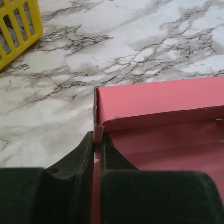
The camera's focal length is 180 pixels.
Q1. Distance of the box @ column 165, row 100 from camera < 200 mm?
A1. Yes.

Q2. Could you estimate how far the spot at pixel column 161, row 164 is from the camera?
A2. Depth: 16.6 cm.

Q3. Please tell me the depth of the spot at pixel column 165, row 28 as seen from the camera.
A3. Approximately 27.5 cm.

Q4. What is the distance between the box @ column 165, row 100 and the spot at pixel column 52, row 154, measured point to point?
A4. The distance is about 12.4 cm.

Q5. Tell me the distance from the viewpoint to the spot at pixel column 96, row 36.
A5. About 26.5 cm.

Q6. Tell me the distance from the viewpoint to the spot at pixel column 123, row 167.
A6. Approximately 7.9 cm.

